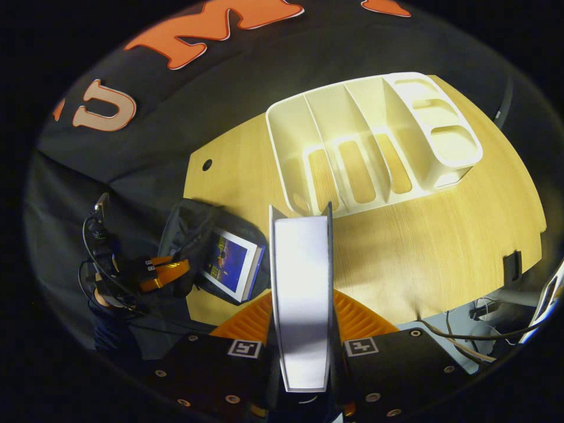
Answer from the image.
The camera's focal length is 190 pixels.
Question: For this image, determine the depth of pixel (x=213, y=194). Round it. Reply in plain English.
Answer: From where the picture was taken, pixel (x=213, y=194) is about 24 inches away.

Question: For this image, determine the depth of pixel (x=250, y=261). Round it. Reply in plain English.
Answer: From where the picture was taken, pixel (x=250, y=261) is about 15 inches away.

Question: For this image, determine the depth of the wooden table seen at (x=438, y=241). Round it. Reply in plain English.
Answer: From where the picture was taken, the wooden table seen at (x=438, y=241) is about 10 inches away.

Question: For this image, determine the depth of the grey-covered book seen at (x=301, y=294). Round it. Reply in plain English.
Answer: From where the picture was taken, the grey-covered book seen at (x=301, y=294) is about 4 inches away.

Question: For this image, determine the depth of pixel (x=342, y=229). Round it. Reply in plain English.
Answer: From where the picture was taken, pixel (x=342, y=229) is about 14 inches away.

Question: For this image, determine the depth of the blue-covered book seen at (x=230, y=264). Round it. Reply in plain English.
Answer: From where the picture was taken, the blue-covered book seen at (x=230, y=264) is about 17 inches away.

